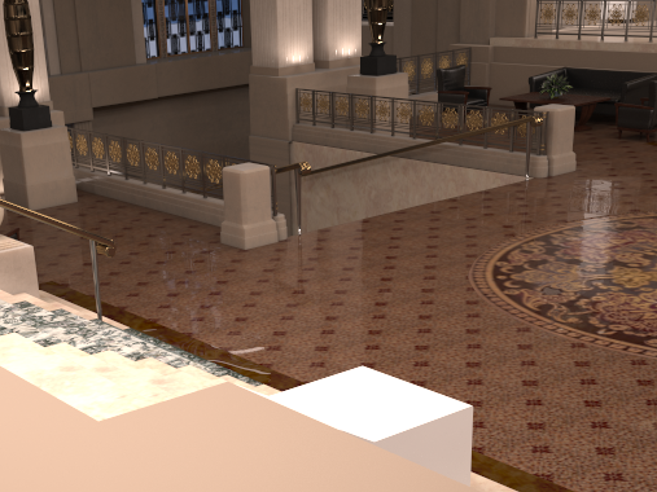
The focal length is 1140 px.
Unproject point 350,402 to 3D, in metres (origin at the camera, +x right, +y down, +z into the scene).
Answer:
(0.12, 0.79, 5.87)

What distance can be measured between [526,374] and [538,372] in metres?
0.10

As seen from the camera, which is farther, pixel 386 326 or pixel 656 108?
pixel 656 108

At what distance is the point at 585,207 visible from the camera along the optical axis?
1356 cm

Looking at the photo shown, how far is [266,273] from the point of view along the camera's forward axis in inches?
447

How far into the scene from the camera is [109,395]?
5.62m

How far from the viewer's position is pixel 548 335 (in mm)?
9296

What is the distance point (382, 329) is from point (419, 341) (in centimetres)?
42

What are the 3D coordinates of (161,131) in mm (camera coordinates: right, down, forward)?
(-3698, -2500, 25899)

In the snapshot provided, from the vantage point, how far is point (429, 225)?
42.7 ft

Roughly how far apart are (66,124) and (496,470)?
61.4 ft

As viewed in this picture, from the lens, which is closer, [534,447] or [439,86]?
[534,447]

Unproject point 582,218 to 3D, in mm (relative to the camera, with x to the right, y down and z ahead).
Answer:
(2742, -260, 13088)

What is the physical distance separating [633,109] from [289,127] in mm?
5110

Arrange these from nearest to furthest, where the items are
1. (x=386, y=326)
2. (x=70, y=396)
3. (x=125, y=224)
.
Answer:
(x=70, y=396) → (x=386, y=326) → (x=125, y=224)

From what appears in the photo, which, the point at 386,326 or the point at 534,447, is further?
the point at 386,326

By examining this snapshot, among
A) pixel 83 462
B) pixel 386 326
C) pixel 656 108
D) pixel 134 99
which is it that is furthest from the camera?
pixel 134 99

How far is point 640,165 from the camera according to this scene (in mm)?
15798

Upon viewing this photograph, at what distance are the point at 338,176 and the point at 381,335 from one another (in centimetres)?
892

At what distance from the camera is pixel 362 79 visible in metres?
18.4

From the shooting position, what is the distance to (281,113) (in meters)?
18.9

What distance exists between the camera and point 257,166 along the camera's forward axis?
12.4m

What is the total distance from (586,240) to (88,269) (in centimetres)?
508
